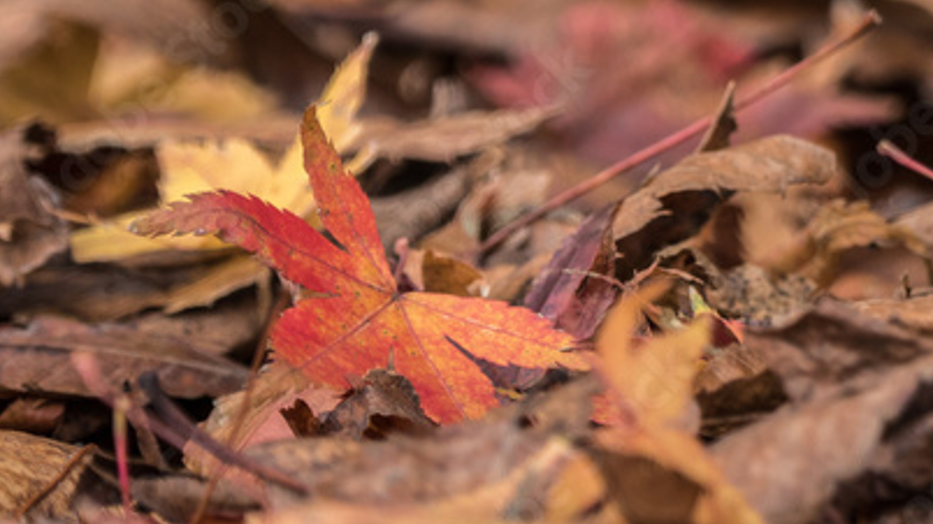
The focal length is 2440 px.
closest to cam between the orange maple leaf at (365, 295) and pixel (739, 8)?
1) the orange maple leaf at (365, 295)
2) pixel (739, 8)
1)
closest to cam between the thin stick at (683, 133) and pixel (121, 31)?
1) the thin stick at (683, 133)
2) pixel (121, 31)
1)
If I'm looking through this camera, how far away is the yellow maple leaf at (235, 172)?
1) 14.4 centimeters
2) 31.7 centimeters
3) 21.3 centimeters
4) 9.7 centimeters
2)
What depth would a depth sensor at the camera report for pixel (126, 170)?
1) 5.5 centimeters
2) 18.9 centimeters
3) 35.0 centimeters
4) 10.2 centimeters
3)
